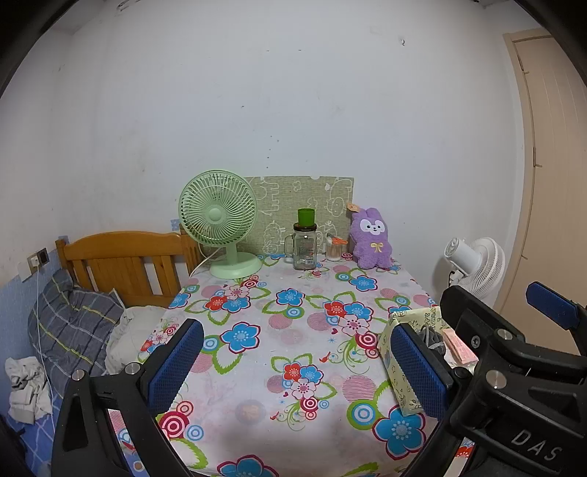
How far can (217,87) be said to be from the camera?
23.35 inches

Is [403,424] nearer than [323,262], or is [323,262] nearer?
[403,424]

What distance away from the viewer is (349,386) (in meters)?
0.322

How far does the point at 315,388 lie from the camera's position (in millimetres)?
324

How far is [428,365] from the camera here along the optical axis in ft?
0.240

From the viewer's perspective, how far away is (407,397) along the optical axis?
245 mm

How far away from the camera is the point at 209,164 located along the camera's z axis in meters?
0.709

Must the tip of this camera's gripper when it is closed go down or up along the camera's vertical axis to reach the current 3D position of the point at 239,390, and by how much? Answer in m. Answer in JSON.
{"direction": "down", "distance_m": 0.185}

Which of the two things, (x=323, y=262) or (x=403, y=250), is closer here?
(x=323, y=262)

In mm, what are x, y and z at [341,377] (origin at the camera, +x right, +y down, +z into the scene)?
(77, 207, 343)

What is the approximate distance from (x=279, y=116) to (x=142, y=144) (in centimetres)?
54.1

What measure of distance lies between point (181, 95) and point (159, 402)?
907 mm

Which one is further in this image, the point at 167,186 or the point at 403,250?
the point at 403,250

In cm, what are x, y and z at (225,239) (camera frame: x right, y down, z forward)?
(-19.4, -4.8, 59.8)

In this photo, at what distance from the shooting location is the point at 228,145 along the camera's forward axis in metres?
0.688

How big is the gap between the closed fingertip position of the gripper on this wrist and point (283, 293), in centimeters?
47.3

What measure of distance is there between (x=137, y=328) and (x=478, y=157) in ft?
4.911

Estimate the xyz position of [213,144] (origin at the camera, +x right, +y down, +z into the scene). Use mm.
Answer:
(-286, -389, 681)

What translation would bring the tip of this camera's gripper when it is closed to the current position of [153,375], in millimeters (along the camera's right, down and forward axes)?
(-55, 11, -65)

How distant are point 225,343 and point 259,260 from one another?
0.377 m

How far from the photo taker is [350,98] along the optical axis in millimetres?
636

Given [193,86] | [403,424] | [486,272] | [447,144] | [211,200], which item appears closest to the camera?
[403,424]

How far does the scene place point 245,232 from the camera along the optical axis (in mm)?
615

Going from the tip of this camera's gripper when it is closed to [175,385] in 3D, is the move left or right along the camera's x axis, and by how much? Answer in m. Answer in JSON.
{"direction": "left", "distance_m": 0.053}

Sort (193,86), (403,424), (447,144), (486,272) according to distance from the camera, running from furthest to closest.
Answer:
(447,144)
(486,272)
(193,86)
(403,424)

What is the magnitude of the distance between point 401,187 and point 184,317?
0.839 m

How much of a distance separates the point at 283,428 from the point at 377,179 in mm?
796
